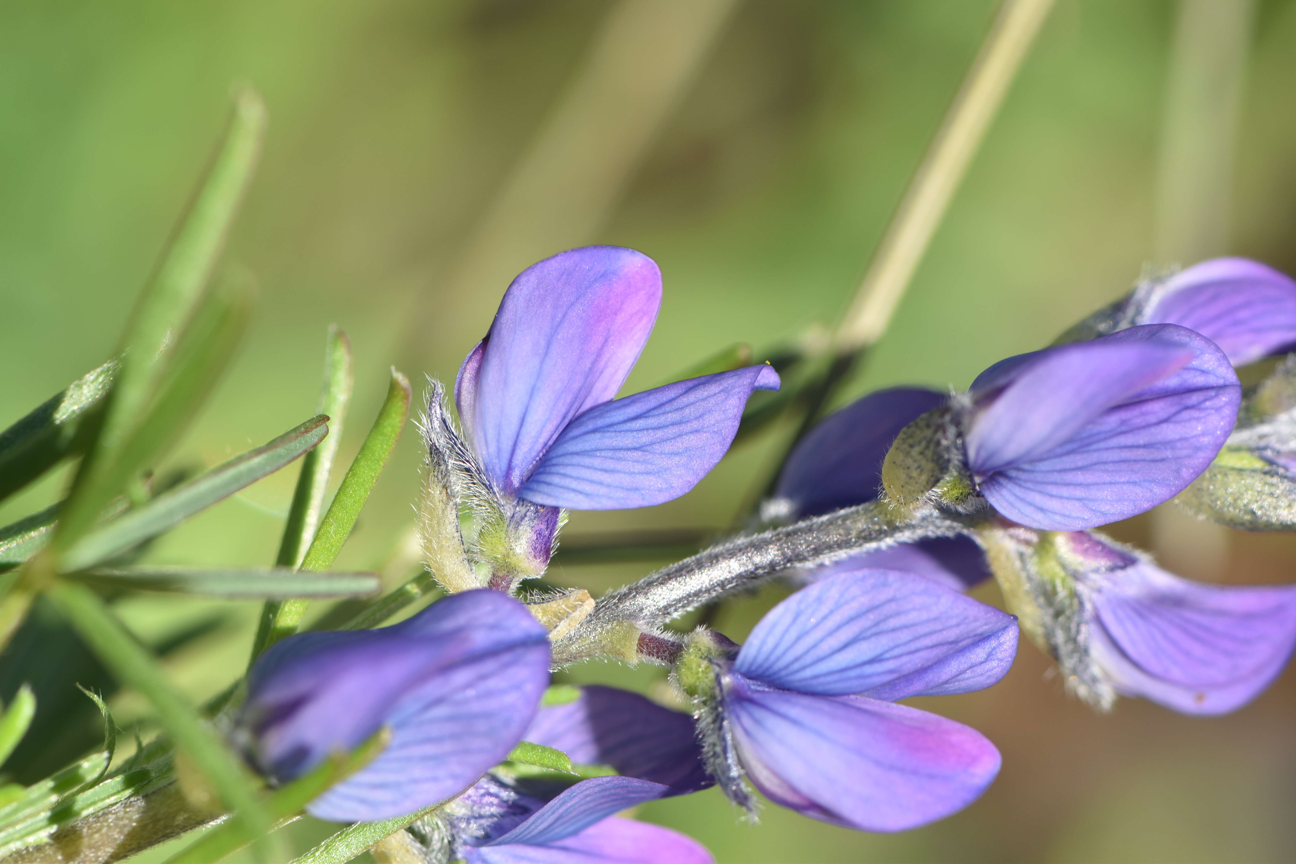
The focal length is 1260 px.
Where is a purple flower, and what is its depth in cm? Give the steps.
Pixel: (850, 697)
Edges: (705, 723), (1003, 674)
Apparent span = sqrt((1003 - 705)^2 + (723 - 674)^2) = 302 px
Real span ≈ 1.2 cm
Depth = focal length * real span / apparent span = 1260 * 1.2 / 302 = 5.0 cm
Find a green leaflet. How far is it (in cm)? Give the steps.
Pixel: (163, 321)
Edges: (66, 547), (257, 96)
Apparent span = sqrt((257 - 66)^2 + (547 - 96)^2) = 490 px
Real span ≈ 1.6 cm
Depth = focal length * real span / apparent span = 1260 * 1.6 / 490 = 4.1 cm
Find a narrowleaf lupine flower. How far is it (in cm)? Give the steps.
Pixel: (1074, 430)
Edges: (883, 482), (1240, 389)
Apparent span = sqrt((1240 - 883)^2 + (482 - 389)^2) = 369 px
Real span ≈ 1.5 cm
Depth = focal length * real span / apparent span = 1260 * 1.5 / 369 = 5.1 cm
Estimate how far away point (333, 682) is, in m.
0.042
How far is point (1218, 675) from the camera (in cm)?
6.1
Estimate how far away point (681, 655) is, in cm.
5.2
